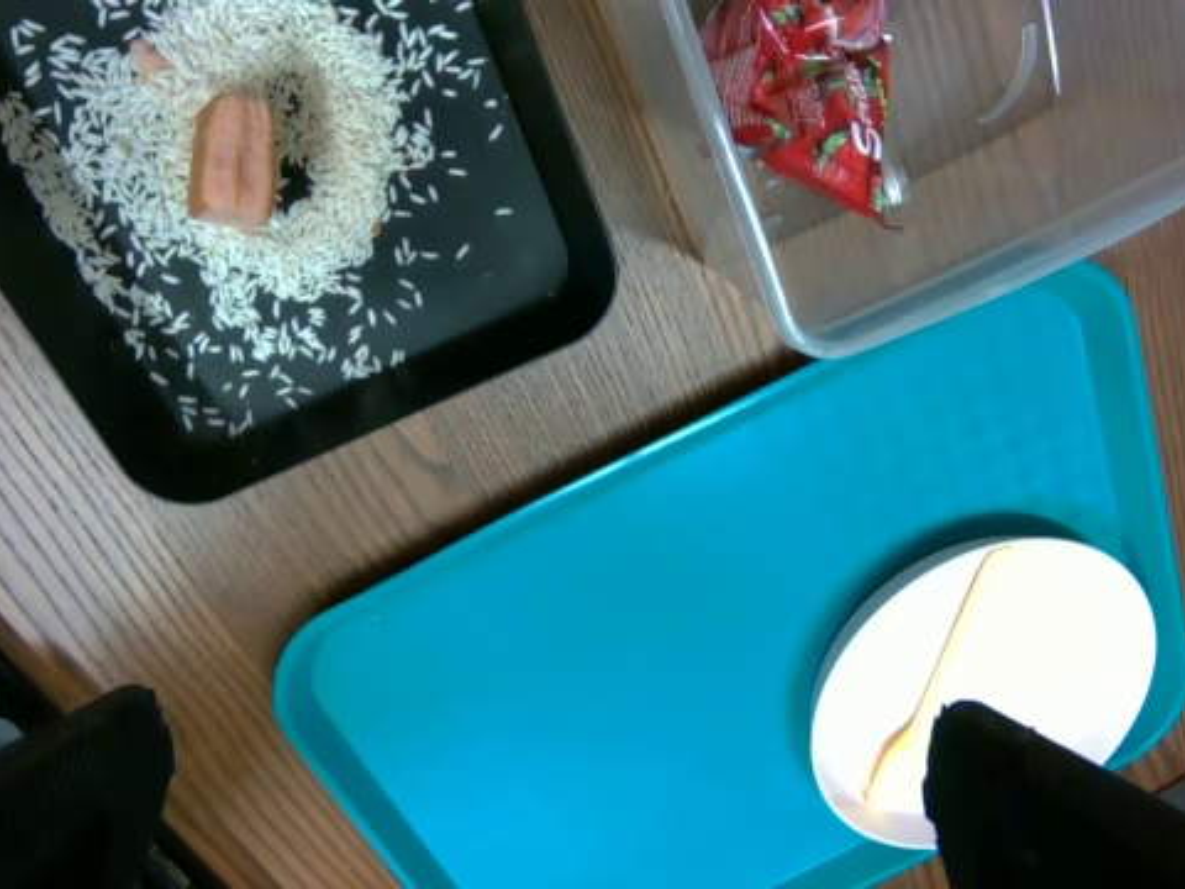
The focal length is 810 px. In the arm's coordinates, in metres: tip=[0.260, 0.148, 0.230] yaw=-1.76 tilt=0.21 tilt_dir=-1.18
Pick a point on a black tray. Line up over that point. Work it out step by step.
Black tray: pixel (490, 324)
Going straight down, the gripper lands at: (446, 333)
Offset right in the picture: about 0.017 m
Offset up in the picture: about 0.003 m
Picture right, in the arm's axes = (cos(yaw), sin(yaw)) = (cos(-1.76), sin(-1.76)) = (-0.188, -0.982)
Picture up, in the arm's axes = (-sin(yaw), cos(yaw)) = (0.982, -0.188)
Move = offset right * picture right + offset up * picture up = 0.017 * (-0.188, -0.982) + 0.003 * (0.982, -0.188) = (0.000, -0.017) m
New position = tip + move = (0.260, 0.148) + (0.000, -0.017) = (0.260, 0.131) m
Distance to move = sqrt(0.000^2 + (-0.017)^2) = 0.017 m
Lined up before moving (within 0.02 m)? 0.017 < 0.02, so yes
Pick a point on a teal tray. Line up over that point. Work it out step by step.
Teal tray: pixel (544, 702)
Going straight down, the gripper lands at: (446, 333)
Offset right in the picture: about 0.039 m
Offset up in the picture: about -0.179 m
Picture right, in the arm's axes = (cos(yaw), sin(yaw)) = (cos(-1.76), sin(-1.76)) = (-0.188, -0.982)
Picture up, in the arm's axes = (-sin(yaw), cos(yaw)) = (0.982, -0.188)
Move = offset right * picture right + offset up * picture up = 0.039 * (-0.188, -0.982) + (-0.179) * (0.982, -0.188) = (-0.183, -0.005) m
New position = tip + move = (0.260, 0.148) + (-0.183, -0.005) = (0.077, 0.143) m
Distance to move = sqrt((-0.183)^2 + (-0.005)^2) = 0.183 m
Lined up before moving (within 0.02 m)? 0.183 >= 0.02, so no
